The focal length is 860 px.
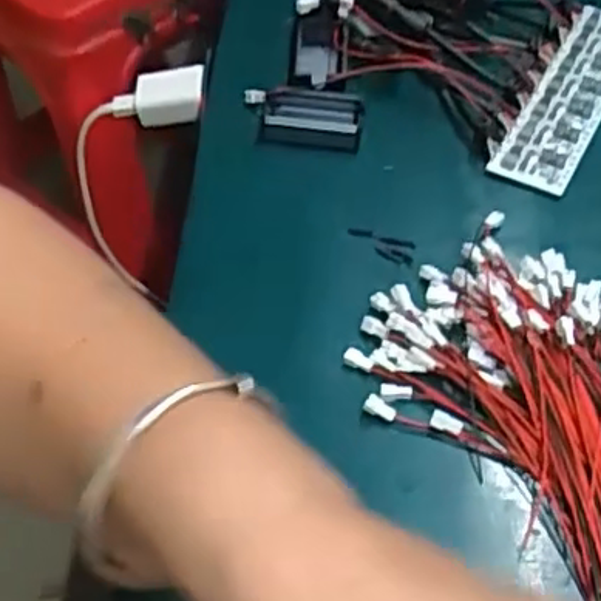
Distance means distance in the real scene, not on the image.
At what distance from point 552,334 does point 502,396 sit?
0.036 metres

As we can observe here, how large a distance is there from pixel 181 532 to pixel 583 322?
0.772 ft

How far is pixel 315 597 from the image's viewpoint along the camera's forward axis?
17.0 cm

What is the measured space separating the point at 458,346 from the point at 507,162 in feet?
0.427

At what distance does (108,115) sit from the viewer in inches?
24.65

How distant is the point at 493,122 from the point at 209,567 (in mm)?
342

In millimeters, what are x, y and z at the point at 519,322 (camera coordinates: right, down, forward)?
(94, 10, 367)

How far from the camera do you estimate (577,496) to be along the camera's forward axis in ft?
1.039

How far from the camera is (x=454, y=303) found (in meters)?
0.382

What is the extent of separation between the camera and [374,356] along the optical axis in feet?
1.215

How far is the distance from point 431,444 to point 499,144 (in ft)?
0.615

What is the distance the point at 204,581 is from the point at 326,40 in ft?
1.320

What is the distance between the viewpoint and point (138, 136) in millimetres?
631

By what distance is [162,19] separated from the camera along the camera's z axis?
111.3cm

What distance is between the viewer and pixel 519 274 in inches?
15.43

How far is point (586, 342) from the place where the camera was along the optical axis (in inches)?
14.15

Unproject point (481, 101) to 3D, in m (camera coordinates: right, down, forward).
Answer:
(0.097, -0.105, 0.474)

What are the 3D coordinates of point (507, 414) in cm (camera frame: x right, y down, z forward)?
(8.4, 4.6, 34.1)
